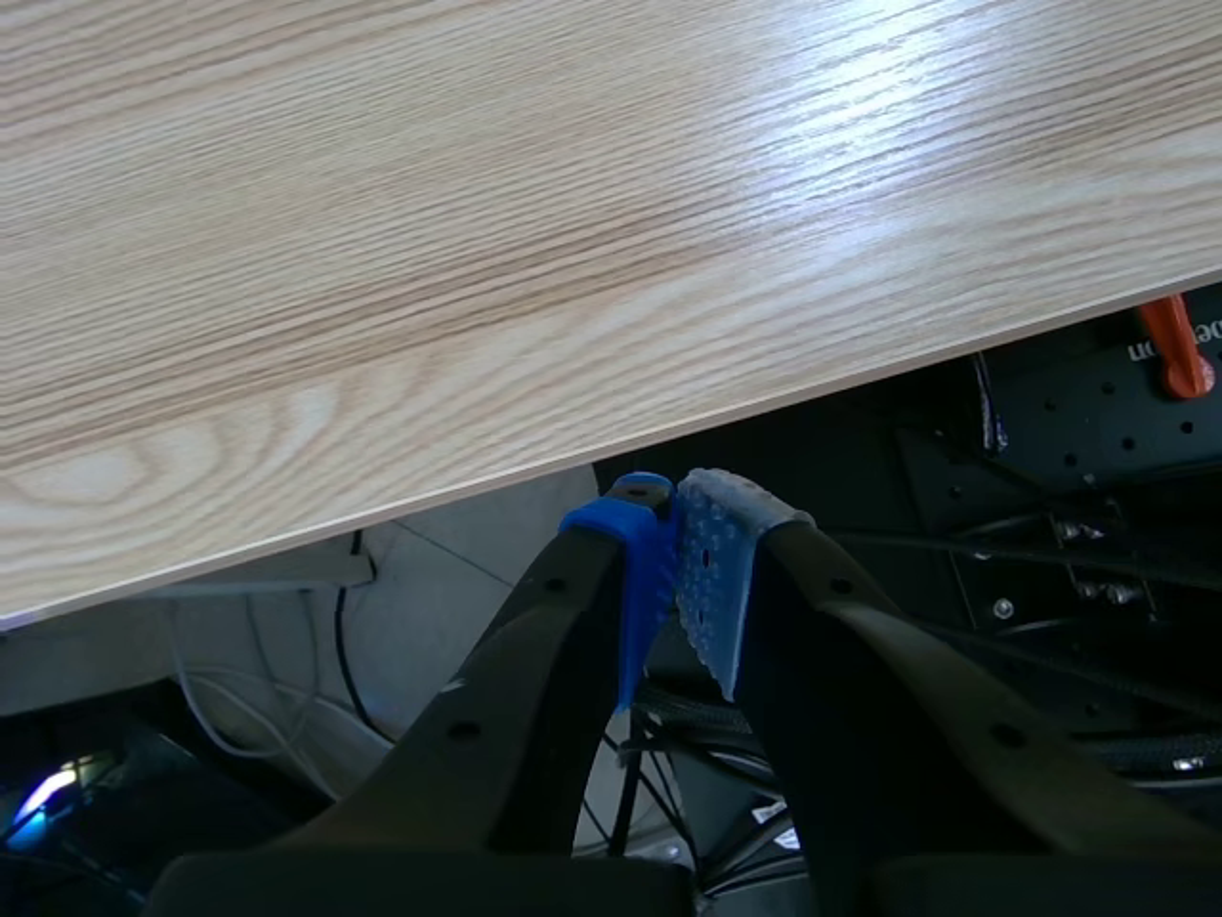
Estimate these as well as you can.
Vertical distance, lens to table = 174 mm
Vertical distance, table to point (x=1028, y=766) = 107 mm
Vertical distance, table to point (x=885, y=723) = 95 mm
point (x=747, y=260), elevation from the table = 0 mm
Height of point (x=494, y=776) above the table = 110 mm
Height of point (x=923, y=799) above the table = 100 mm
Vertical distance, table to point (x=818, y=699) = 82 mm
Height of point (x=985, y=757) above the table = 106 mm
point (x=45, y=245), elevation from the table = 0 mm
